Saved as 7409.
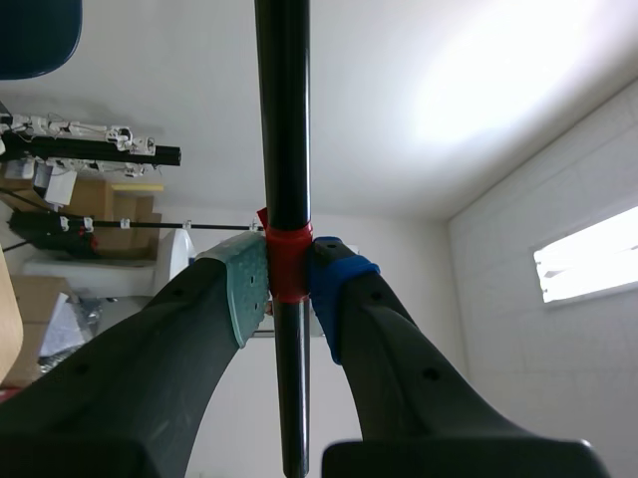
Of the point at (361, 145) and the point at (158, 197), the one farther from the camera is the point at (158, 197).
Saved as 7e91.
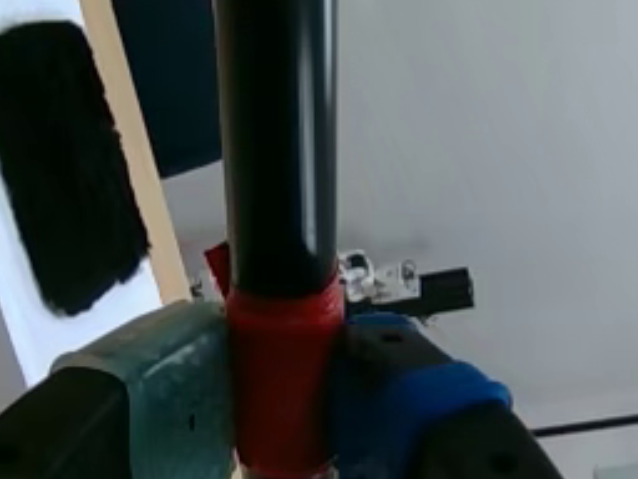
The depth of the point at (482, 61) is one hundred seventy-one centimetres.
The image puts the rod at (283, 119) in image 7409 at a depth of ten centimetres.
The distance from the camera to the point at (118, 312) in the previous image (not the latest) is two hundred twenty-seven centimetres.
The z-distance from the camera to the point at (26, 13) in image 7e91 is thirty-five centimetres.
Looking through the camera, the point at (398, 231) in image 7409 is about two hundred ninety-nine centimetres away.
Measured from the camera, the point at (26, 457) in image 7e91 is nine centimetres away.
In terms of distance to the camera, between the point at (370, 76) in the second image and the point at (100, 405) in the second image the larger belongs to the point at (370, 76) in the second image.
